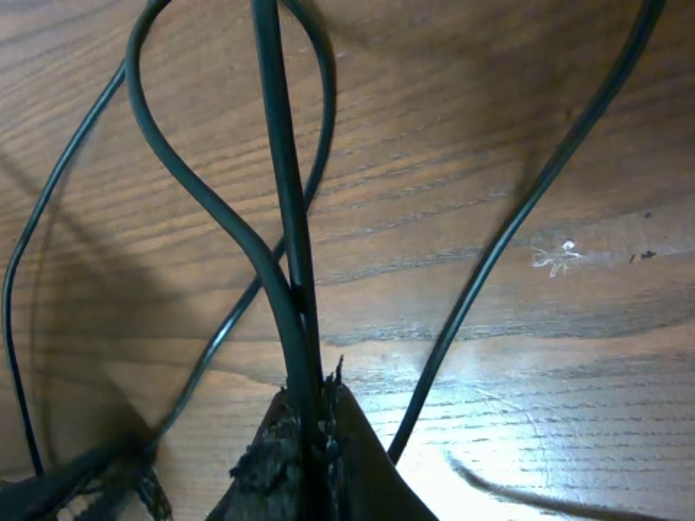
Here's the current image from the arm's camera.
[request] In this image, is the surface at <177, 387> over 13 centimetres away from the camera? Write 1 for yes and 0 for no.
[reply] 1
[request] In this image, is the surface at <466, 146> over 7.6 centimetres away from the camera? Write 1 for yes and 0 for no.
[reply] 1
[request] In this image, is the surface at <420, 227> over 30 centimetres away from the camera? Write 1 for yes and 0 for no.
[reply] 0
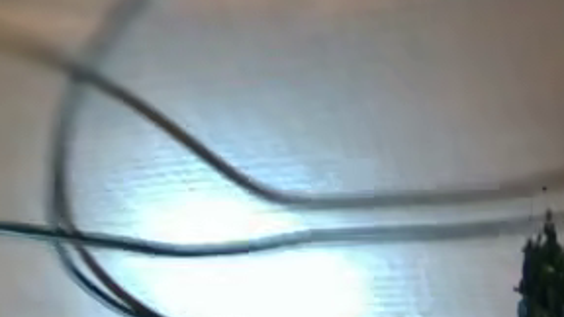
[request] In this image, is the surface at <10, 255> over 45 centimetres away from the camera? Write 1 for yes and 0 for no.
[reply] 0
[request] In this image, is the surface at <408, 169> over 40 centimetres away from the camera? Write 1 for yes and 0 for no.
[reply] 0
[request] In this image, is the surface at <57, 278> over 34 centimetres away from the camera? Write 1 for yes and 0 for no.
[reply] 0
